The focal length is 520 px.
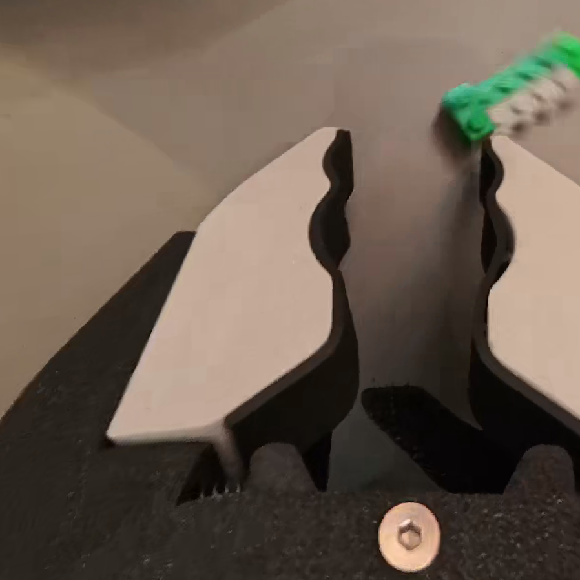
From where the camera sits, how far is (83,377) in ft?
0.262

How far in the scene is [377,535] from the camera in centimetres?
5.5

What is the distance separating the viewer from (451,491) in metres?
0.137

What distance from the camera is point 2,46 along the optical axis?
0.571 ft

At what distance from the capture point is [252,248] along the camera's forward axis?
0.093 meters

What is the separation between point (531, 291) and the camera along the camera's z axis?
0.076 meters

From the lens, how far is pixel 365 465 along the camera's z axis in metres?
0.142
